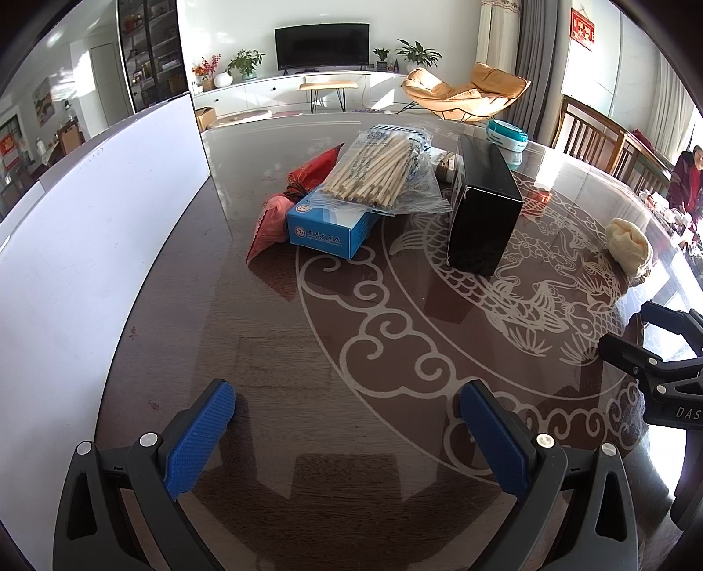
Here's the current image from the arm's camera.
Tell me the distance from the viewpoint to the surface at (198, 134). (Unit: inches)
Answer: Roughly 7.9 inches from the viewpoint.
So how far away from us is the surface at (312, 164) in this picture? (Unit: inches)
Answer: Roughly 7.1 inches from the viewpoint.
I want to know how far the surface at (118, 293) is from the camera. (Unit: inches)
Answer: Maybe 4.9 inches.
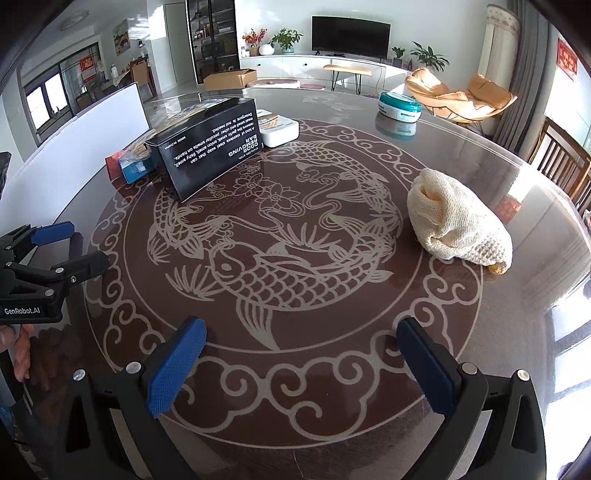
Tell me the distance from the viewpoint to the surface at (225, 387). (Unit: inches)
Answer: Roughly 3.9 inches from the viewpoint.
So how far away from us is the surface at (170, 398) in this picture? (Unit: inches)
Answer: Roughly 2.6 inches from the viewpoint.
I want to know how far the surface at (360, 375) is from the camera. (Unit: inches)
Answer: Maybe 4.1 inches.
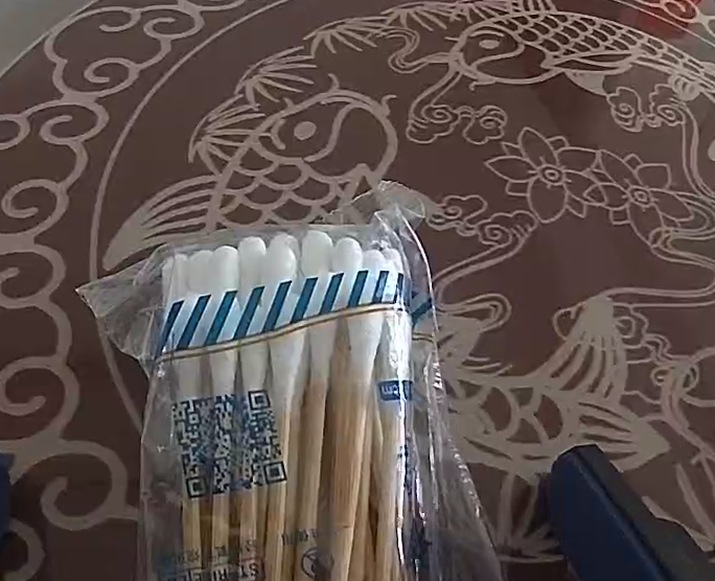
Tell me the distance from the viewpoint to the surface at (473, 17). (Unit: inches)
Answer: Roughly 8.0 inches from the viewpoint.
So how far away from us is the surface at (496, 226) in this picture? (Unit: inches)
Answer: Roughly 5.9 inches from the viewpoint.
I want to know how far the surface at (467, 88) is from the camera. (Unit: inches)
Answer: Maybe 7.0 inches.
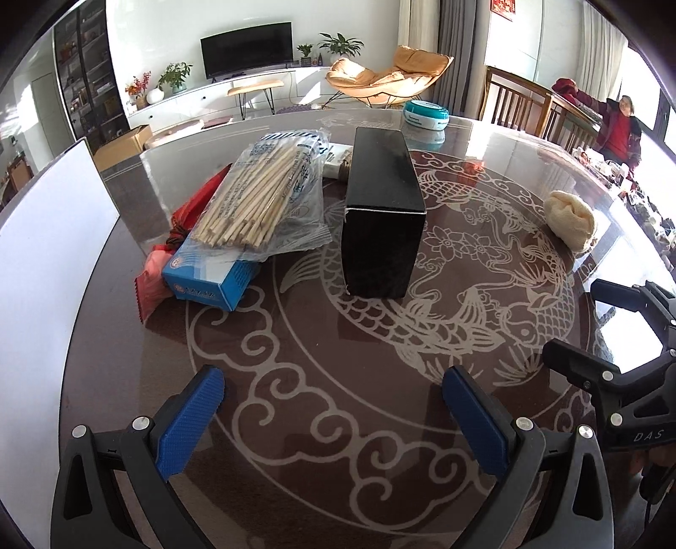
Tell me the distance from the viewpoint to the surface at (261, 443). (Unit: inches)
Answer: Roughly 3.6 inches from the viewpoint.
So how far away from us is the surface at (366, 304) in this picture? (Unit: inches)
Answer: Roughly 5.2 inches from the viewpoint.
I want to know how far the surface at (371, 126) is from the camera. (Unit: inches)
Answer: Maybe 12.0 inches.
